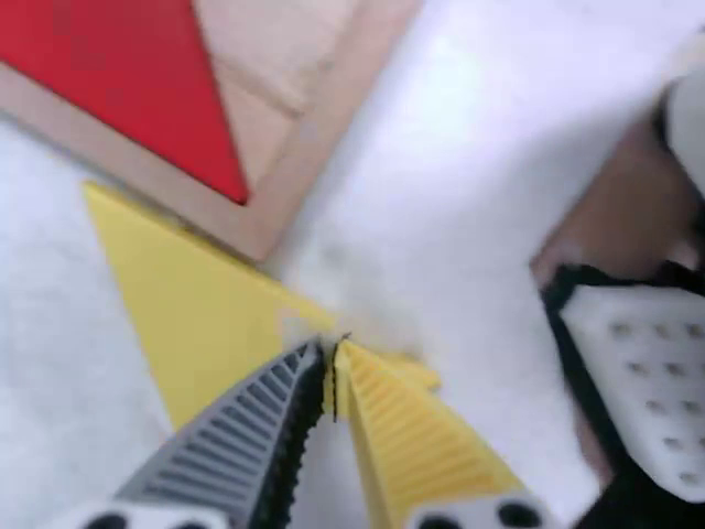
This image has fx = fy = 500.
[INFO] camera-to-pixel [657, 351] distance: 11 cm
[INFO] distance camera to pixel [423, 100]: 11 cm
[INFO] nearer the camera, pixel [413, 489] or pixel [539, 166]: Pixel [413, 489]
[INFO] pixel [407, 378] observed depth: 12 cm
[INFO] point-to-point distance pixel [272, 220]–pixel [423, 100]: 4 cm
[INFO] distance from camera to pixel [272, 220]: 11 cm
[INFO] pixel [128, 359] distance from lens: 12 cm
